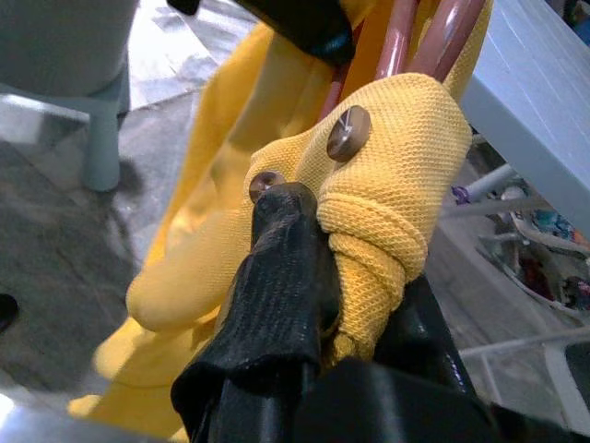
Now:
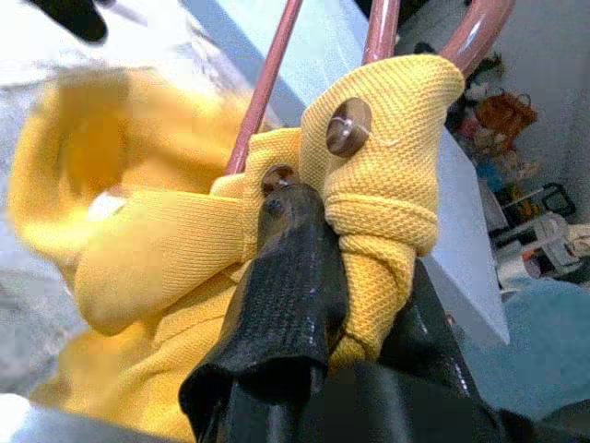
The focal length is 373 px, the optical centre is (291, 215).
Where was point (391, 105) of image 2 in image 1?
moved
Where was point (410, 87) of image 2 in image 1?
moved
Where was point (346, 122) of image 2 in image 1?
moved
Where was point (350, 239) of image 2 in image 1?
moved
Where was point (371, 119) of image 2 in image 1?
moved
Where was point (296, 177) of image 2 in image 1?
moved
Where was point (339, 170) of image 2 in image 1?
moved
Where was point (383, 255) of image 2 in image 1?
moved
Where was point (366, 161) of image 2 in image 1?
moved
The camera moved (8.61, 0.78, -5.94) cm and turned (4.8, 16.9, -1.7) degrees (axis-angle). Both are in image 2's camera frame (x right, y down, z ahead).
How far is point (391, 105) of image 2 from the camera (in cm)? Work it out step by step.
In image 1: it moved, so can't triangulate
Estimated depth: about 6.6 cm
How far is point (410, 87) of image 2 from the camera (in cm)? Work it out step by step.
In image 1: it moved, so can't triangulate
Estimated depth: about 6.7 cm
